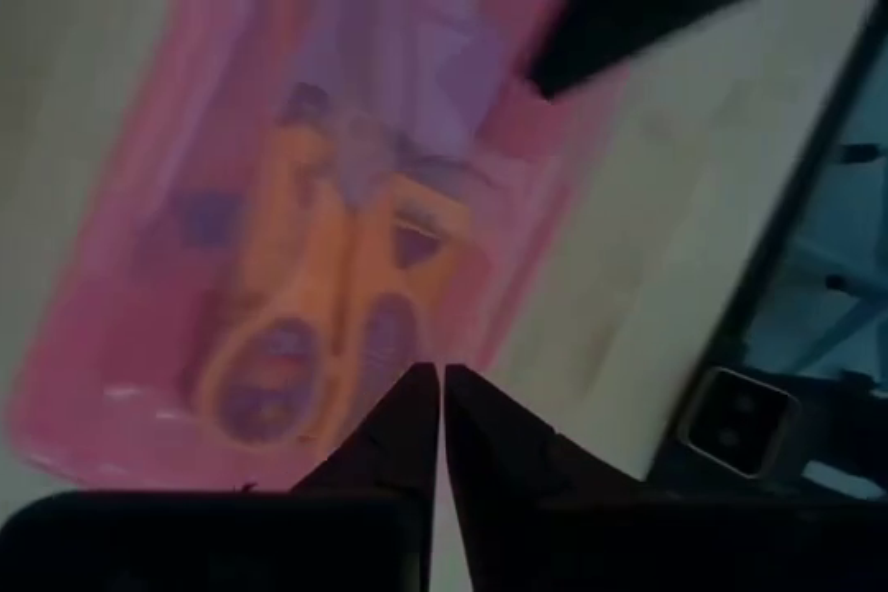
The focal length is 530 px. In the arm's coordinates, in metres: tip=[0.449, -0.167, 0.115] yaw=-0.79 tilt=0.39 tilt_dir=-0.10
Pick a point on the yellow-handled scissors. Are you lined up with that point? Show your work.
Yellow-handled scissors: pixel (313, 296)
Spot straight below the gripper: (339, 321)
Error right in the image ≈ -0.011 m
Error up in the image ≈ 0.011 m
Image right, in the arm's axes = (cos(yaw), sin(yaw)) = (cos(-0.79), sin(-0.79)) = (0.704, -0.710)
Image up, in the arm's axes = (-sin(yaw), cos(yaw)) = (0.710, 0.704)
Move = error right * image right + error up * image up = -0.011 * (0.704, -0.710) + 0.011 * (0.710, 0.704) = (0.000, 0.016) m
Goal = tip + move = (0.449, -0.167) + (0.000, 0.016) = (0.449, -0.151) m
Length of the move = sqrt(0.000^2 + 0.016^2) = 0.016 m
Lined up (within 0.02 m)? 0.016 < 0.02, so yes
